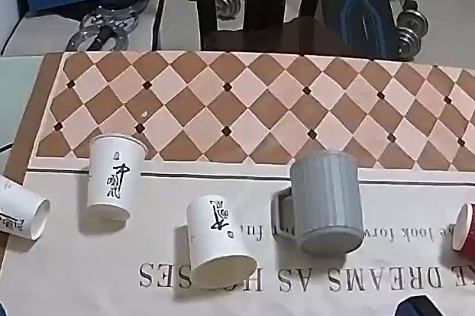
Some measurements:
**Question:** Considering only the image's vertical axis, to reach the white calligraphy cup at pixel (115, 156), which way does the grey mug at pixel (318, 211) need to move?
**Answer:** up

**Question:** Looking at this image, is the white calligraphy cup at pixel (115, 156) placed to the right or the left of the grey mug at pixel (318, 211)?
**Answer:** left

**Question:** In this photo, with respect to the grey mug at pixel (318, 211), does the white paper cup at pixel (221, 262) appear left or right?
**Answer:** left

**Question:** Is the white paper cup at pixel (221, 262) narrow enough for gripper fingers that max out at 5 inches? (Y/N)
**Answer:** Y

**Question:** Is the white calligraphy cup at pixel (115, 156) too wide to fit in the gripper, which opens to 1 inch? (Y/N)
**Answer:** Y

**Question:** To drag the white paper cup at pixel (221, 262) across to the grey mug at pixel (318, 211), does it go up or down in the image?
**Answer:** up

